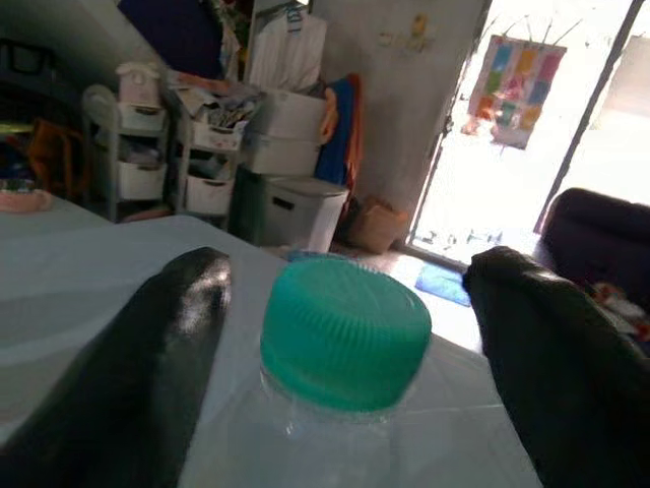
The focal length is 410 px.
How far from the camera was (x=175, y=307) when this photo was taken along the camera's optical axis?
6.9cm

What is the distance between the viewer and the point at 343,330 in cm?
9.2

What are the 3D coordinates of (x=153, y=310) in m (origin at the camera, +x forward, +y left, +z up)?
(0.066, 0.028, -0.011)

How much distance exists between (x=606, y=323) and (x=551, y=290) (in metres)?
0.01

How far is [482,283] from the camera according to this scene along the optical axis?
0.09m

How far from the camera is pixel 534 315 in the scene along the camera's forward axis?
7.3cm

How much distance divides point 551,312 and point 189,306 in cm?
6.3

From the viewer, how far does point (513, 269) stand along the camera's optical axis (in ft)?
0.28

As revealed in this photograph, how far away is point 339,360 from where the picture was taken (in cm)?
9.2

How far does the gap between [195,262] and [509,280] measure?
65 millimetres

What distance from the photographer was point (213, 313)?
8.3cm

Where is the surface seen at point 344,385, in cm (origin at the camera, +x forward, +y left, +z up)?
(9.3, -0.5, -3.3)

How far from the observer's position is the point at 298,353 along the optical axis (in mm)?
95

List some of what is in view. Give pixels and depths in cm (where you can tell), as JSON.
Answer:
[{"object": "green cap", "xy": [345, 330], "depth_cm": 9.2}, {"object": "doorway", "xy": [527, 153]}]
